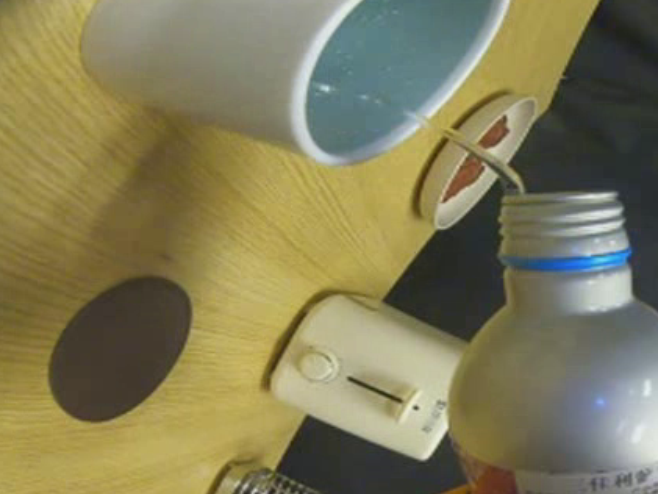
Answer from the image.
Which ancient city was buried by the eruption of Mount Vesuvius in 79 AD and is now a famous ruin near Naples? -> Pompeii
camera to the point at (239, 210) distance pls
Use m. Digits only. -> 0.287
Camera distance of the bottle at pixel (582, 416), in m? Digits only. -> 0.081
Work out whether the point at (643, 108) or the point at (307, 71) is the more distant one. -> point at (643, 108)
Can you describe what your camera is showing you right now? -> I see a tilted view of a table, with a thin stream of clear liquid running between a bottle and a white cup. Nearby are a dark round patch, a shallow dish with something reddish-brown in it, and a cream-coloured appliance that looks like a toaster. The area beyond the table is dark.
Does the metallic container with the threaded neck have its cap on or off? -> Its cap is off, leaving the threaded neck open.
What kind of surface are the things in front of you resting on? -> They are on a light, yellowish tabletop with a wood grain.
